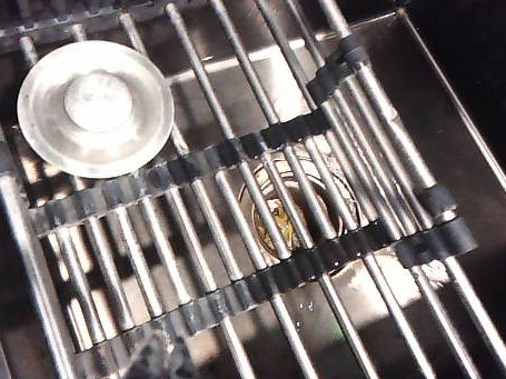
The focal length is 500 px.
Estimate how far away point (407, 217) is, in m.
0.279
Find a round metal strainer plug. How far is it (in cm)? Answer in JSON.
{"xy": [93, 103], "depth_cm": 28.3}
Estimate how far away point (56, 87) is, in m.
0.289
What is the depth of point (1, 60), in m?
0.308
